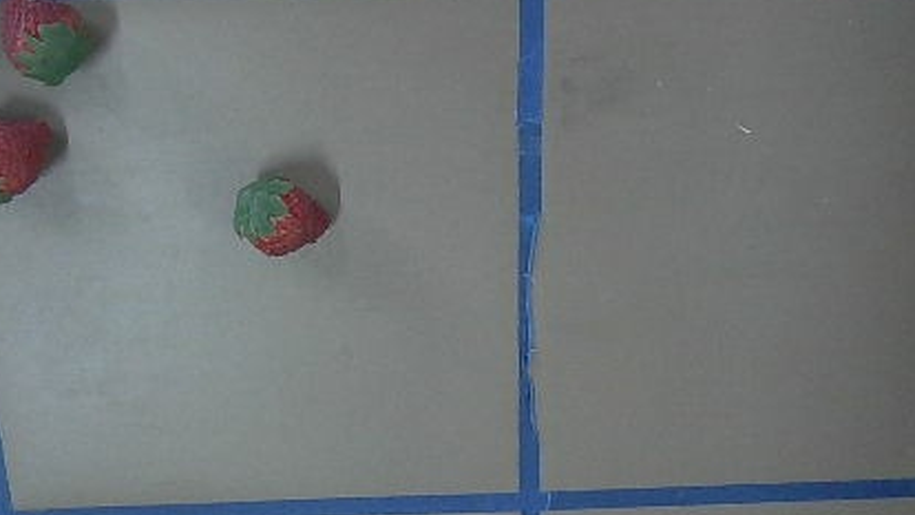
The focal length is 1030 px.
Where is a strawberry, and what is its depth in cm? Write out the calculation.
Location: (279, 217)
Edge pixels: (246, 187), (302, 244)
Apparent span = sqrt((302 - 246)^2 + (244 - 187)^2) = 80 px
Physical span ≈ 3.1 cm
Depth = focal length * physical span / apparent span = 1030 * 3.1 / 80 = 39.9 cm
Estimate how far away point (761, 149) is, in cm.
42.0
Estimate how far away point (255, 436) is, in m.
0.46
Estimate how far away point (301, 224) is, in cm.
40.2
